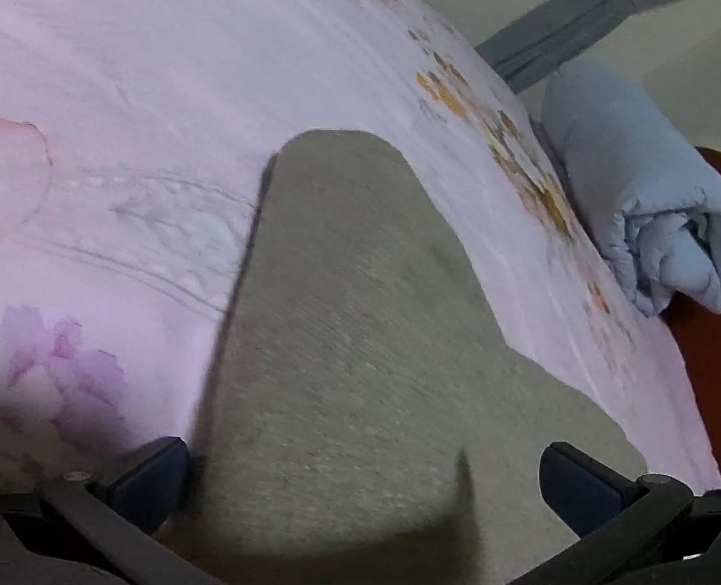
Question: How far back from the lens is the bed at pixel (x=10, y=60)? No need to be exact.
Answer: ~15 centimeters.

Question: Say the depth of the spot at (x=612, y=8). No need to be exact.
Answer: ~146 centimeters.

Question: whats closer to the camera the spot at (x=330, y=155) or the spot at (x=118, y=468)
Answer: The spot at (x=118, y=468).

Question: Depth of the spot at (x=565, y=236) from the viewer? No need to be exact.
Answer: ~76 centimeters.

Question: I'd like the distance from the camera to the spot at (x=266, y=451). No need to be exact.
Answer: ~14 centimeters.

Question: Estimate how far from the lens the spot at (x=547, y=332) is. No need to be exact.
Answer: ~45 centimeters.

